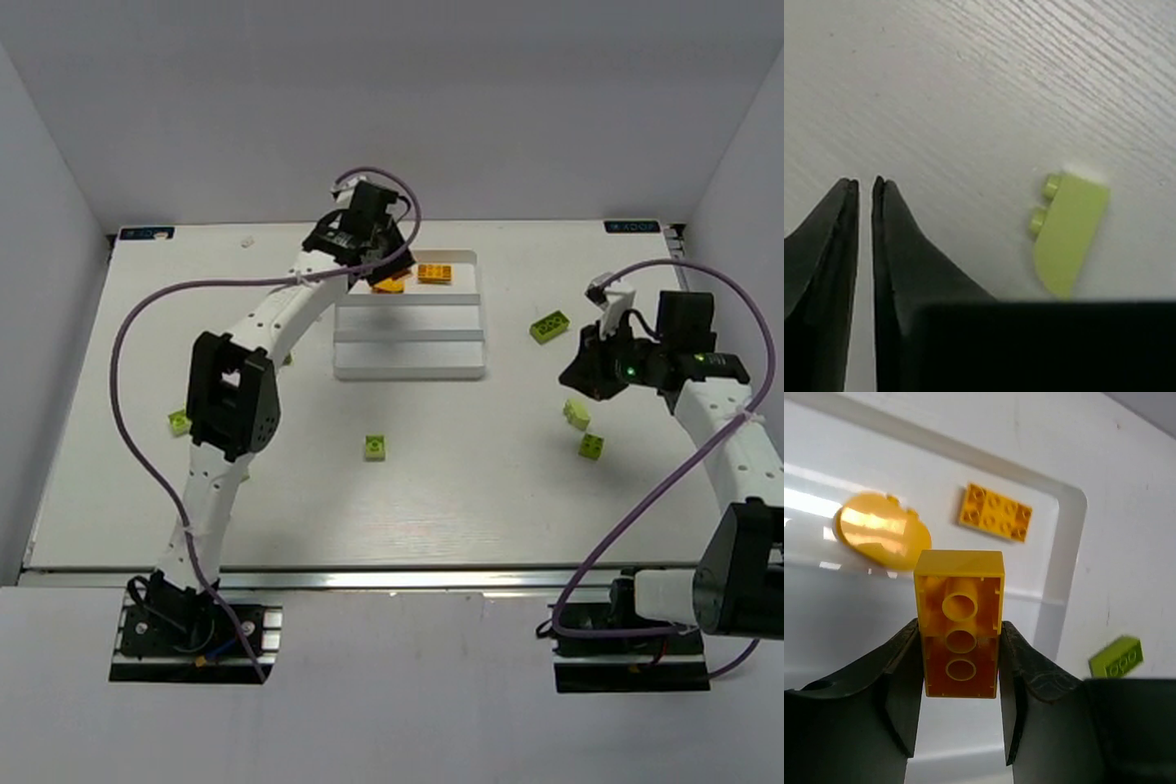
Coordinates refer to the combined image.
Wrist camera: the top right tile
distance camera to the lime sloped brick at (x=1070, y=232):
0.24 metres
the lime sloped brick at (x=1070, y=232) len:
0.04 metres
